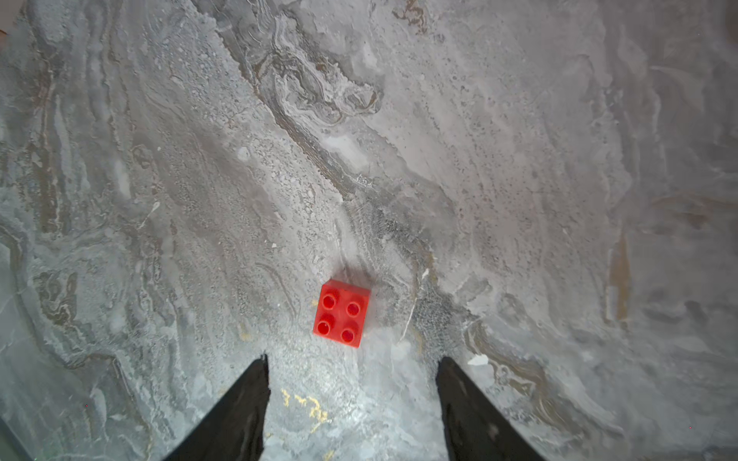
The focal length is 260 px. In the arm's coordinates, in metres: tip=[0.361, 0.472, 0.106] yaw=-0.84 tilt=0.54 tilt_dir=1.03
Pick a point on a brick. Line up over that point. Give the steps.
Brick: pixel (341, 313)
Going straight down, the gripper lands at: (377, 311)
Gap right in the picture ≈ -0.021 m
Gap up in the picture ≈ 0.004 m
Picture right, in the arm's axes = (cos(yaw), sin(yaw)) = (cos(-0.84), sin(-0.84)) = (0.667, -0.745)
Picture up, in the arm's axes = (-sin(yaw), cos(yaw)) = (0.745, 0.667)
Move = gap right · picture right + gap up · picture up = -0.021 · (0.667, -0.745) + 0.004 · (0.745, 0.667) = (-0.011, 0.018) m
Goal = tip + move = (0.361, 0.472) + (-0.011, 0.018) = (0.350, 0.490) m
Length of the move = √((-0.011)² + 0.018²) = 0.021 m
Already lined up (within 0.02 m)? 0.021 ≥ 0.02, so no
